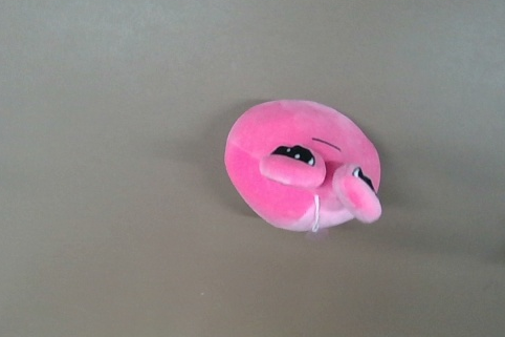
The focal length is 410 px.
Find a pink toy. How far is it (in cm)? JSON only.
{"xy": [302, 164], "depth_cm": 37.2}
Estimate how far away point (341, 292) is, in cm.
60.8
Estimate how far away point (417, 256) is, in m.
0.578
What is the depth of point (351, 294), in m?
0.608
